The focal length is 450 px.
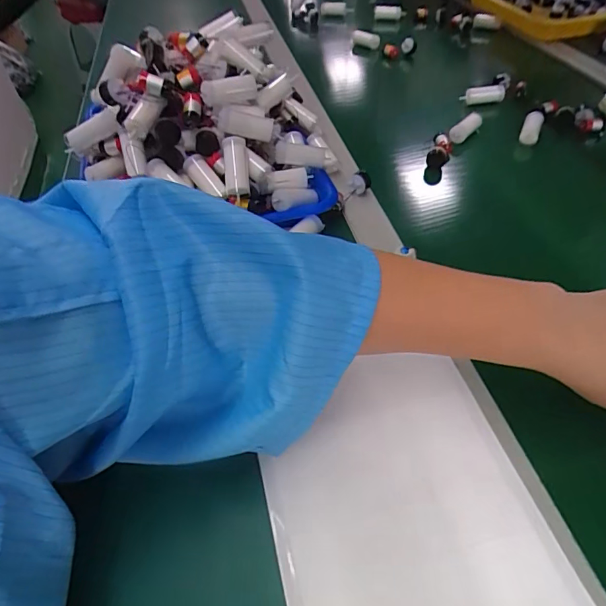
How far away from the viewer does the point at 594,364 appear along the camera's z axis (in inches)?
9.65

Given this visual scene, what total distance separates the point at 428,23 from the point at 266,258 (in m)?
0.918

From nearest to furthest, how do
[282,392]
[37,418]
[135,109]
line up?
1. [37,418]
2. [282,392]
3. [135,109]

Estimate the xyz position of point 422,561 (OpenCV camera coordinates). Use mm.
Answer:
(65, 141, 244)

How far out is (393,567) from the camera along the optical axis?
24.3cm

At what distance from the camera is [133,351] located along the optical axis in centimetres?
20.4

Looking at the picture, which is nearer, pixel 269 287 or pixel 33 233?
pixel 33 233

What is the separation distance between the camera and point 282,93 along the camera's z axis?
1.535 feet

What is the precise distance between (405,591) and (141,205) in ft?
0.793

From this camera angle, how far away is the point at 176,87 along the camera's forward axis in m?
0.394

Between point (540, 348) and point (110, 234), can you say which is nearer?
point (110, 234)

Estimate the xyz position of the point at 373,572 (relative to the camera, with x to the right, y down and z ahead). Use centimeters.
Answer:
(3.8, 14.7, 24.3)

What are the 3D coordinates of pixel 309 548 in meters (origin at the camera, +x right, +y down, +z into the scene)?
(0.004, 0.139, 0.253)

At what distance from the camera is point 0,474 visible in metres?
0.174

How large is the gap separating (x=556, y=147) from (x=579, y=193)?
0.135m

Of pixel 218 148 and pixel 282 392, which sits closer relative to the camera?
pixel 282 392

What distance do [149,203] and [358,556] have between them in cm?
22.0

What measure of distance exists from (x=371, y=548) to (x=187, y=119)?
361mm

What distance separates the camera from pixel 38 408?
186 millimetres

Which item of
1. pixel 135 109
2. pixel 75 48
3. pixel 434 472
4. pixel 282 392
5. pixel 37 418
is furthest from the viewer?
pixel 75 48

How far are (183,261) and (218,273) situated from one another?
1.9 cm

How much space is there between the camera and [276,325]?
0.778 ft

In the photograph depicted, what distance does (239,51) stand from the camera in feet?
1.390
